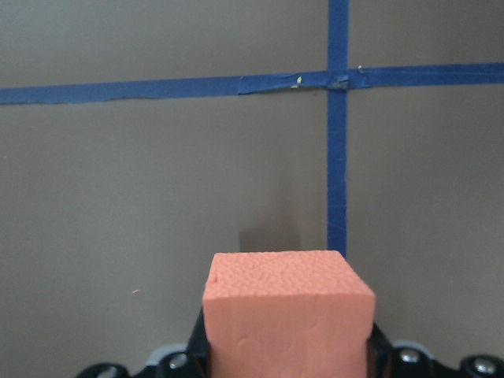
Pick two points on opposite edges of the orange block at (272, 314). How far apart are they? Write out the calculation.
Real size ≈ 5.5 cm
Edges: (204, 314), (373, 314)
Size in the image = 373 - 204 = 169 px
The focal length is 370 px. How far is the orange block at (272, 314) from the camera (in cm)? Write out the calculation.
Depth = focal length * real size / size in the image = 370 * 5.5 / 169 = 12.0 cm
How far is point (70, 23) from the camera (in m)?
0.191
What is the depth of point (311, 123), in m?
0.186
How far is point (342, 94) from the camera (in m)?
0.183
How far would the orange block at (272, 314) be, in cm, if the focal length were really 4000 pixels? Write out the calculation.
Depth = focal length * real size / size in the image = 4000 * 5.5 / 169 = 130.2 cm
